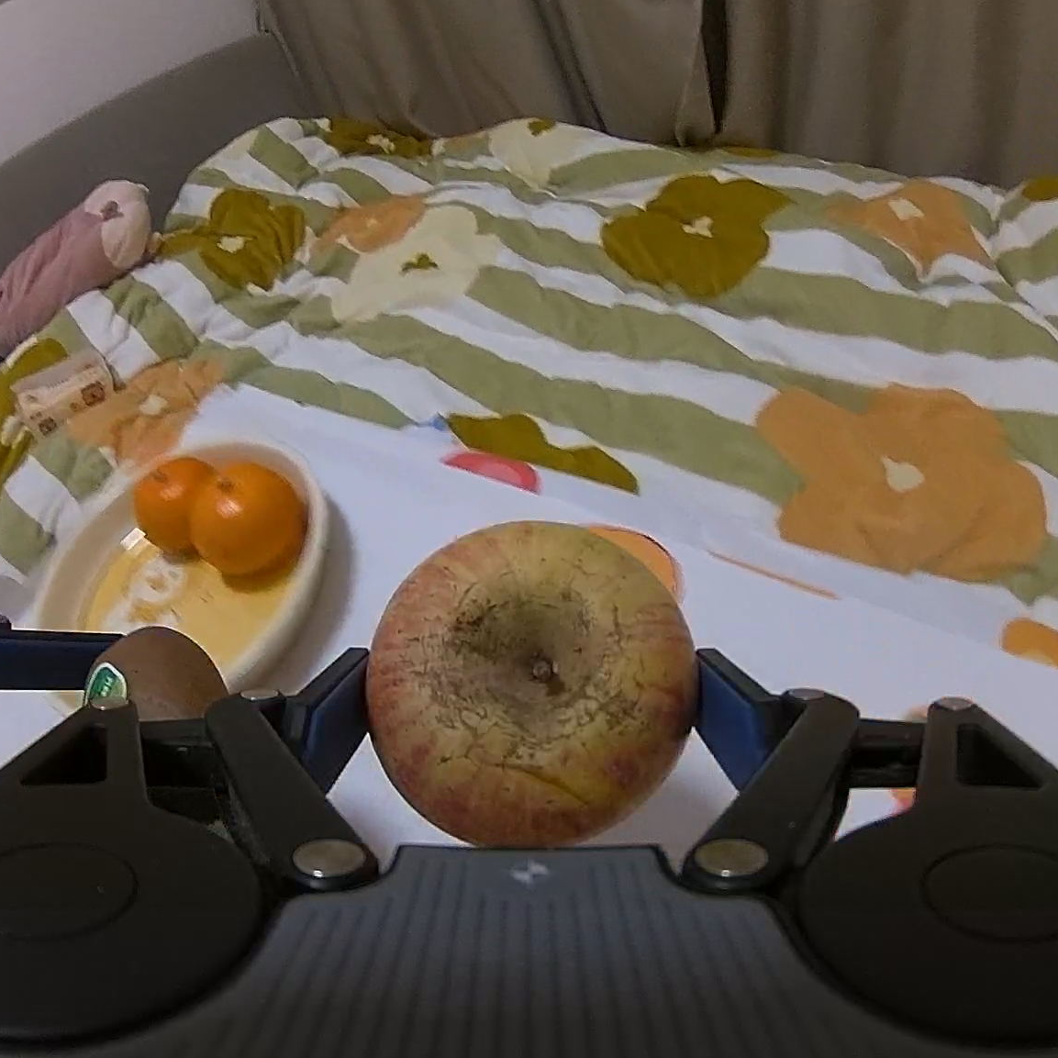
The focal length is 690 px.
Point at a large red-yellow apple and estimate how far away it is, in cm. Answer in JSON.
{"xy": [533, 680], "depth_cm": 11.5}
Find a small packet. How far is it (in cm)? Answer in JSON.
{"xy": [54, 395], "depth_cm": 82.3}
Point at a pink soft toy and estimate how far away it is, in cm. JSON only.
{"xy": [105, 237], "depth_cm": 93.8}
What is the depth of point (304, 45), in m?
1.370
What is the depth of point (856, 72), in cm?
88.4
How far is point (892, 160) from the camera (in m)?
0.969
